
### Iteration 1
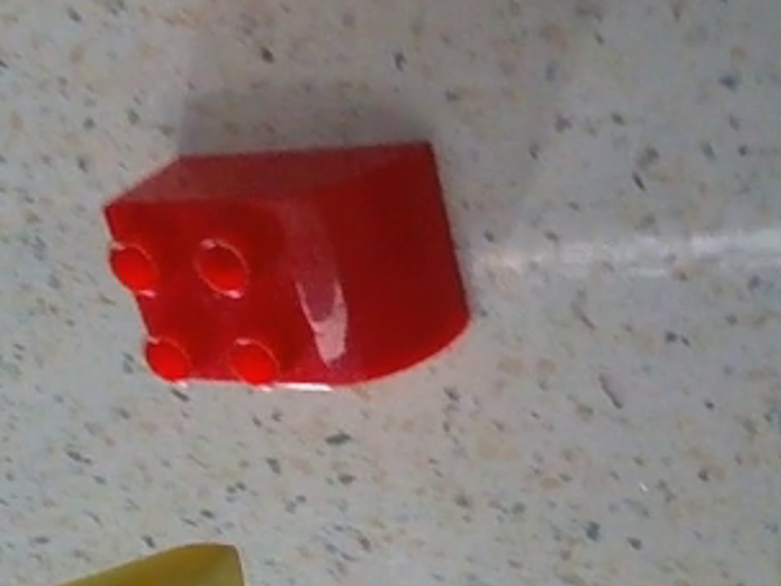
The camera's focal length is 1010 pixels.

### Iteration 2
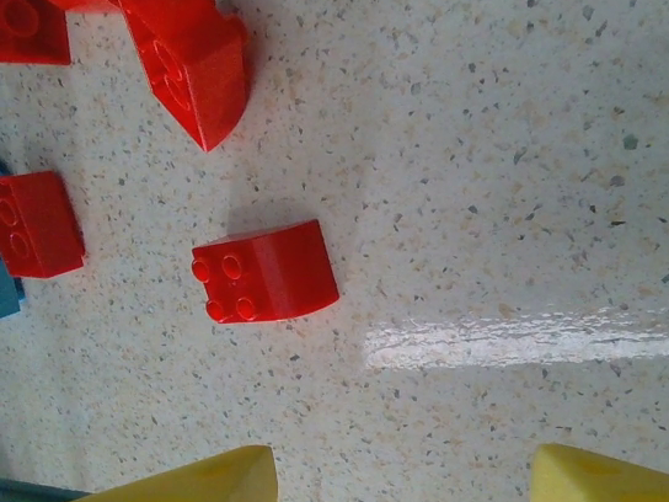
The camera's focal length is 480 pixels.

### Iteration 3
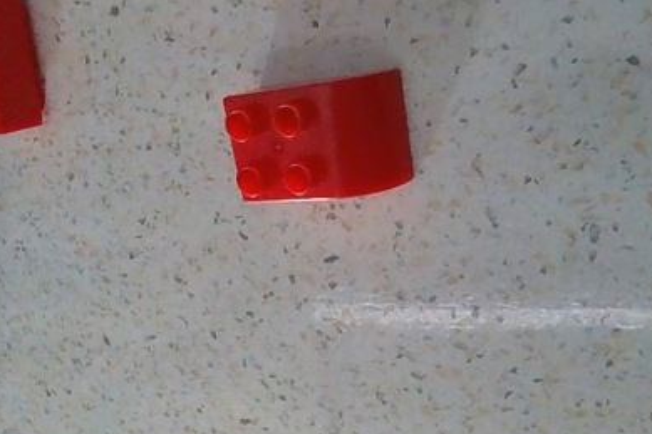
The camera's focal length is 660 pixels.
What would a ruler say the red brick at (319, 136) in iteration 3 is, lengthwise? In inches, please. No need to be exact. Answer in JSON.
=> {"estimate_in": 2}
